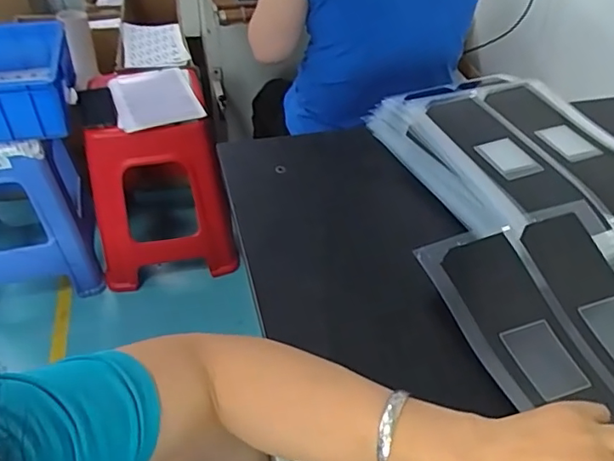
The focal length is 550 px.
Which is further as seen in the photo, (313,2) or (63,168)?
(63,168)

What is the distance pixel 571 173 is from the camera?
62.5 centimetres

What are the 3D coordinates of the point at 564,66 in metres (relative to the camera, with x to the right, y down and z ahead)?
(0.744, -0.473, 1.603)

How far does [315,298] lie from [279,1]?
55.1cm

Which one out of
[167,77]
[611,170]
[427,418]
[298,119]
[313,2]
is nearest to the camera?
[427,418]

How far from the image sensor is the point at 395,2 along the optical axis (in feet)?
3.097

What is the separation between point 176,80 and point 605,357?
1.152 m

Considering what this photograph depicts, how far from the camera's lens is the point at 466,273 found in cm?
54.4

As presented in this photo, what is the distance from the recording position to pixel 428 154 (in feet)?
2.143

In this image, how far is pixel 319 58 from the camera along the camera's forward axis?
0.941 m

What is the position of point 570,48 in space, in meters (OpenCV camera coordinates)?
(0.755, -0.521, 1.589)

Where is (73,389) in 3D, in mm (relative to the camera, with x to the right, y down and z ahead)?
(-146, 99, 346)

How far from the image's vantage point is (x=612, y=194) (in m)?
0.606

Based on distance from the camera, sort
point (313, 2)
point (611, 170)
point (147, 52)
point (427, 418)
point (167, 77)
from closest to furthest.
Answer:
1. point (427, 418)
2. point (611, 170)
3. point (313, 2)
4. point (167, 77)
5. point (147, 52)

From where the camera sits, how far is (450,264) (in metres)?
0.544

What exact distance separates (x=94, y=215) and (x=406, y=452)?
1.184m

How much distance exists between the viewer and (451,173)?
632 millimetres

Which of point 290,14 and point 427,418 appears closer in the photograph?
point 427,418

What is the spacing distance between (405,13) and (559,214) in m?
0.539

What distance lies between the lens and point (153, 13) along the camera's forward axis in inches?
78.93

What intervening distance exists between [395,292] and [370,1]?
540 mm

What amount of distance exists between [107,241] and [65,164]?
0.246 metres

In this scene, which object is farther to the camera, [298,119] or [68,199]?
[68,199]
